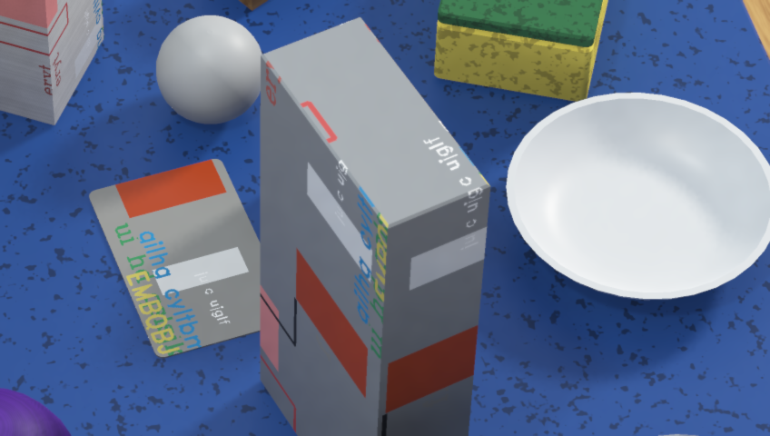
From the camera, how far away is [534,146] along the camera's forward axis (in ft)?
3.786

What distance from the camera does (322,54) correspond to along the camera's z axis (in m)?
0.967

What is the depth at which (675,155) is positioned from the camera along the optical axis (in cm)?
116.8

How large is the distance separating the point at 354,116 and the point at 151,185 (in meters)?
0.223

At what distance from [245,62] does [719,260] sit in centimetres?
19.6

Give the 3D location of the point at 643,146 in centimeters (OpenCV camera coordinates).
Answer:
(10.1, -2.8, 117.0)

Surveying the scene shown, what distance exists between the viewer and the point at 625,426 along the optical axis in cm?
109.0

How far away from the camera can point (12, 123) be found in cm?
117.6

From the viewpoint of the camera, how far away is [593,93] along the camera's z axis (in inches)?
47.12

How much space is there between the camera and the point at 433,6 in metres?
1.225

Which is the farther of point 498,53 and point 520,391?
point 498,53

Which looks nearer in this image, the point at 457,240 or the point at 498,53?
the point at 457,240

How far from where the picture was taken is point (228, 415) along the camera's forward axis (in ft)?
3.567

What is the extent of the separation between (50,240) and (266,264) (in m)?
0.130

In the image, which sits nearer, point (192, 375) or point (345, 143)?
point (345, 143)

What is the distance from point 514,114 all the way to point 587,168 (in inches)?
1.65

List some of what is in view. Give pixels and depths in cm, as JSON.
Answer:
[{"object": "box", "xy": [365, 245], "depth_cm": 94.4}, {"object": "card", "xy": [184, 255], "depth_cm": 113.4}]

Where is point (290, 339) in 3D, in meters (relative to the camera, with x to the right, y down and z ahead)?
(-0.033, 0.042, 1.048)
